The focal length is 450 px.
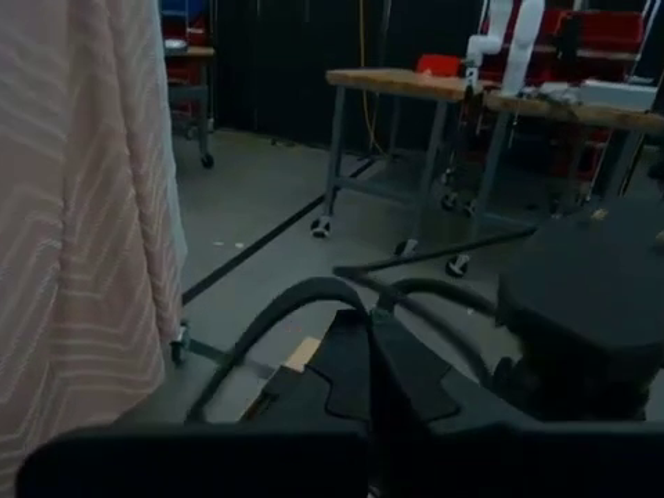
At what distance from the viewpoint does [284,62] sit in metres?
4.63

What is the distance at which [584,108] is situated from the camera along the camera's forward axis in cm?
203.5

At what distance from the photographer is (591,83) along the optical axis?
209.7 centimetres

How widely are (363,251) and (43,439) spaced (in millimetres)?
2026

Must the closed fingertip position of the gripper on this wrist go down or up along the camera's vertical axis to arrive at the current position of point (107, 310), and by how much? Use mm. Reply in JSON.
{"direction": "down", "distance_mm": 134}

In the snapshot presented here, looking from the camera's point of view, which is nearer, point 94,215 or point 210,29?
point 94,215

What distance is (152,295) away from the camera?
121.6 centimetres

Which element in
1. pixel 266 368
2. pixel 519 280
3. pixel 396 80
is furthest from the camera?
pixel 396 80

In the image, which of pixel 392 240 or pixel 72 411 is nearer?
pixel 72 411

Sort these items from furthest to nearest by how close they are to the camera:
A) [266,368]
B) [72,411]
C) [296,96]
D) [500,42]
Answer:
[296,96]
[500,42]
[266,368]
[72,411]

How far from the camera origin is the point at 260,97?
4.90 m

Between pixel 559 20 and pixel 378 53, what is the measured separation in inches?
59.01

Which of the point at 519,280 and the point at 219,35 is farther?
the point at 219,35

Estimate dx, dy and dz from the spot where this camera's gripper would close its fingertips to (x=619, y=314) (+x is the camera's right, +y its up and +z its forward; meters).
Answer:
(0.095, -0.004, 0.052)

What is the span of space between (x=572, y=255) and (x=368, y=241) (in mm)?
2758

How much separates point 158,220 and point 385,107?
10.264 ft

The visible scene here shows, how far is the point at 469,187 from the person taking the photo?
347.5 cm

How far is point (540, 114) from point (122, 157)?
1.88m

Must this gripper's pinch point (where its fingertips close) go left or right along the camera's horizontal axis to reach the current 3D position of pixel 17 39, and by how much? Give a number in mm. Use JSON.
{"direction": "left", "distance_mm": 563}

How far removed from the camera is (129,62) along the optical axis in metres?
0.99

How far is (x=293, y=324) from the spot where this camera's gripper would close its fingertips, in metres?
1.96

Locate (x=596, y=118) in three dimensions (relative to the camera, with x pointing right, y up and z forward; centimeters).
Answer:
(119.5, 58.9, 202.3)

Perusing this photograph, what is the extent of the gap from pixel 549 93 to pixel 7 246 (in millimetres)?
2293

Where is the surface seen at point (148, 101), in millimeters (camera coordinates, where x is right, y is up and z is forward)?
(-442, 355, 1071)

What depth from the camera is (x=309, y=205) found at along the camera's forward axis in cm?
340.8

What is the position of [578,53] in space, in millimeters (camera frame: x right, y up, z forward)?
(1925, 1526, 3495)

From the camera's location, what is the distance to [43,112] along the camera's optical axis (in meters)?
0.84
